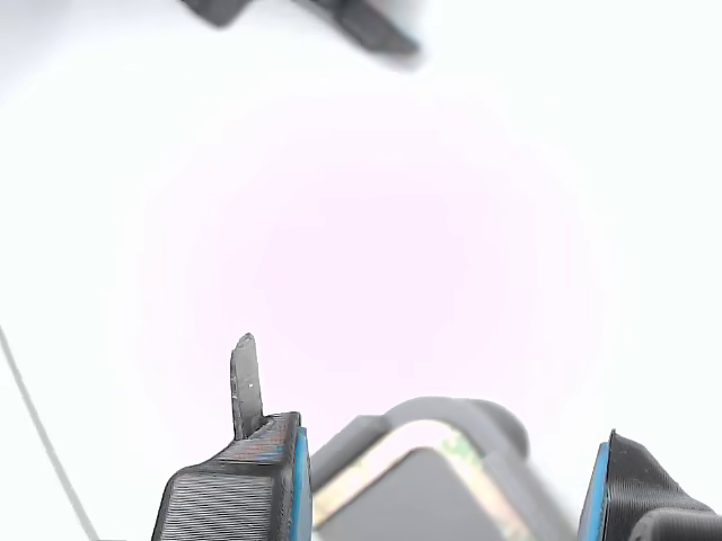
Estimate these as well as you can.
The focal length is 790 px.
**Who's farther from the camera here, the spot at <698, 395> or the spot at <293, 295>? Answer in a sentence.**
The farther one is the spot at <293, 295>.

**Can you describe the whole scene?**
A bright, nearly white surface with a faint pink tint in the middle fills most of the view. Two dark gripper fingers with blue inner edges reach in from the bottom, and between them is a blurry grey object with rounded corners and a pale, patchy band. Some blurred dark shapes show at the top, and a thin grey line runs down the left side.

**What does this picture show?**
It shows a close view from a gripper's camera, with its two fingers on either side of a blurry grey object on a bright white surface.

**Which one's nearer, the spot at <466, 434> or the spot at <595, 236>? Answer in a sentence.**
The spot at <466, 434> is in front.

**Of the two, the point @ <452, 409> and the spot at <310, 108>, which is closest to the camera? Tell me briefly.**
The point @ <452, 409>, by the look of it.

**Range to the spot at <640, 312>? Tell me briefly.**
Estimated at 32 cm.

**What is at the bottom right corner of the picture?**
A dark gripper finger

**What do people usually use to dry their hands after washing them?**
A towel

